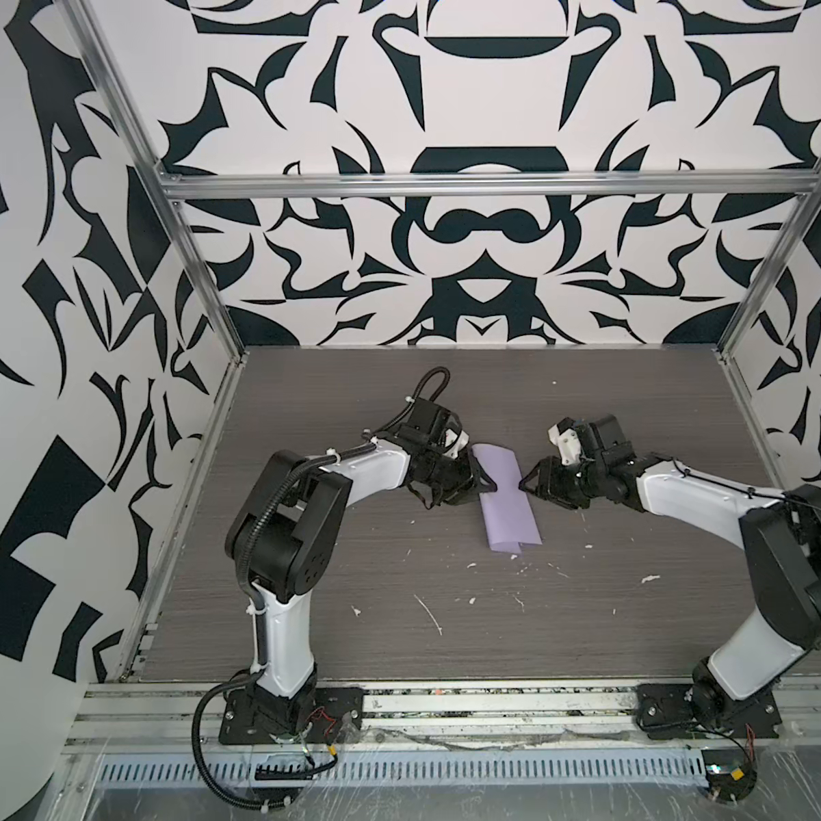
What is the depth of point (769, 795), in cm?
69.7
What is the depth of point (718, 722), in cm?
67.7
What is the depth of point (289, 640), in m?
0.597
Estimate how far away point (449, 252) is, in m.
1.095
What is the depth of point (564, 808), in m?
0.686
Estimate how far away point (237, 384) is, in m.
1.214
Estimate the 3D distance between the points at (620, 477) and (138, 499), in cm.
81.7
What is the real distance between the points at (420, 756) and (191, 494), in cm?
66.1
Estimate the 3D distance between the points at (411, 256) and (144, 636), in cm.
84.6
